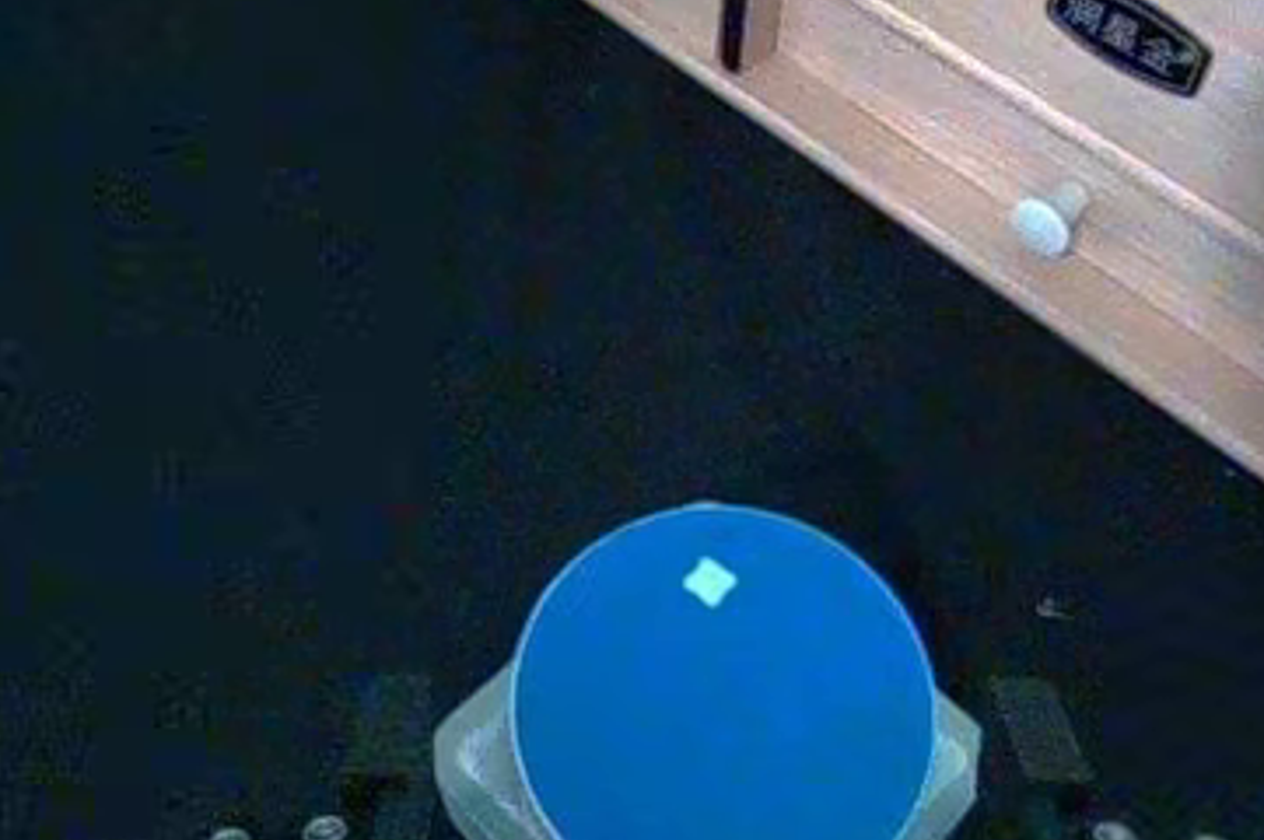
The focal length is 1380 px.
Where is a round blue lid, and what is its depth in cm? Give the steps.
Location: (719, 673)
Opposite edges: (512, 712), (933, 712)
Apparent span = 933 - 512 = 421 px
Physical span ≈ 5.2 cm
Depth = focal length · physical span / apparent span = 1380 · 5.2 / 421 = 17.0 cm
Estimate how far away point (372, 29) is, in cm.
32.5
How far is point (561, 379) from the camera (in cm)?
26.6
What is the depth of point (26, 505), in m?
0.25
